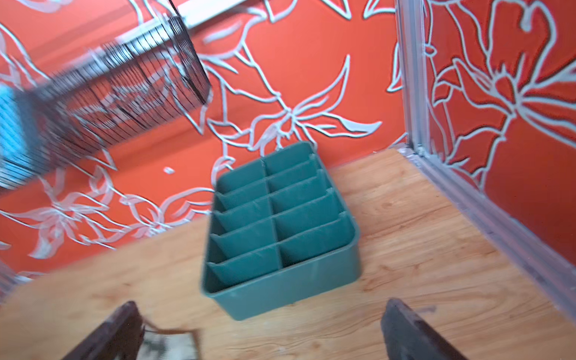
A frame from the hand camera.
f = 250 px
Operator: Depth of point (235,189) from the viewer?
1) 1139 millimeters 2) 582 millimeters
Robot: 2)
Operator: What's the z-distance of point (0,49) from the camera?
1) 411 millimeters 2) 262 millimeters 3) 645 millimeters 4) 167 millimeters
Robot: 1)
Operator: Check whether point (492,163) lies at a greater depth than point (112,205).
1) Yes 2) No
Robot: 2)
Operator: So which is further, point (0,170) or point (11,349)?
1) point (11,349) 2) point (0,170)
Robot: 1)
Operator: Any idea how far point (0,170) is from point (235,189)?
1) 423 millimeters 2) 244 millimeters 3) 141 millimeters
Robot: 1)
